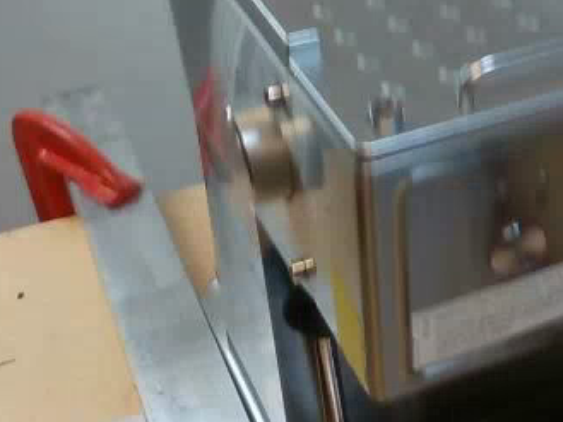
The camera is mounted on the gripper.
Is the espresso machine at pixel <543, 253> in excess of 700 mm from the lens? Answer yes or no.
no
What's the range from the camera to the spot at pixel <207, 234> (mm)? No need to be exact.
about 733 mm
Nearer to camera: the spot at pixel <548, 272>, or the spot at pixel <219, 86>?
the spot at pixel <548, 272>
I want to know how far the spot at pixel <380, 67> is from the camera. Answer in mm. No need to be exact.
about 307 mm
